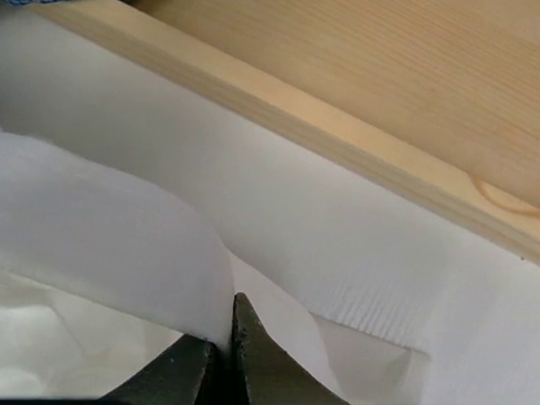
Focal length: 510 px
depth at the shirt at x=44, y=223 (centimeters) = 11.0
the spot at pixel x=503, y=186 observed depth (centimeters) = 34.9
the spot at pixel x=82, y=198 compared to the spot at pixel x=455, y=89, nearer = spot at pixel x=82, y=198
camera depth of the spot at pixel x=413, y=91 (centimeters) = 35.6
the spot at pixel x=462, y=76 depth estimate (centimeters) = 35.9
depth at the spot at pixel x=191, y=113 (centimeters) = 35.0
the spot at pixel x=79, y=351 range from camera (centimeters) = 21.0
